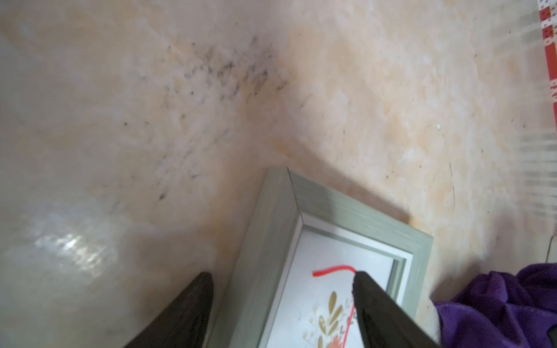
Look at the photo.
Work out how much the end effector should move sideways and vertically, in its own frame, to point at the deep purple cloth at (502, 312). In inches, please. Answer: Go 8.7 inches right and 4.5 inches down.
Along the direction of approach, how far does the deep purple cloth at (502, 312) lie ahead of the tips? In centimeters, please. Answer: Something like 5.0 centimeters.
